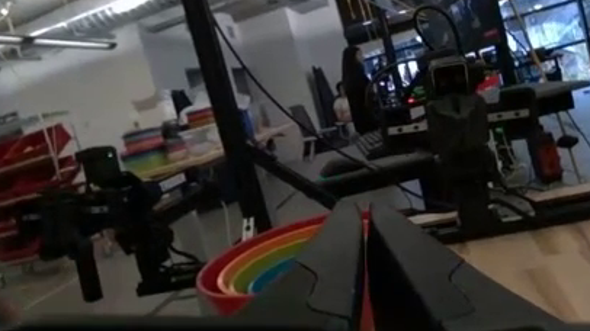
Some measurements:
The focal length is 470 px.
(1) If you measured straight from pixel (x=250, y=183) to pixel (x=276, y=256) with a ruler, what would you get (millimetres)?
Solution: 187
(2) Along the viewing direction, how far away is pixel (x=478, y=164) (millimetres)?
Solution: 697
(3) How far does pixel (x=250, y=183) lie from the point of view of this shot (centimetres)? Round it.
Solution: 81
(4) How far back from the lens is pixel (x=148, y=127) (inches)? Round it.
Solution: 102
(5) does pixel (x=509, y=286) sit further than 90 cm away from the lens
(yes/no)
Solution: No.
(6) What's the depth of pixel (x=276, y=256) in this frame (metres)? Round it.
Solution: 0.65
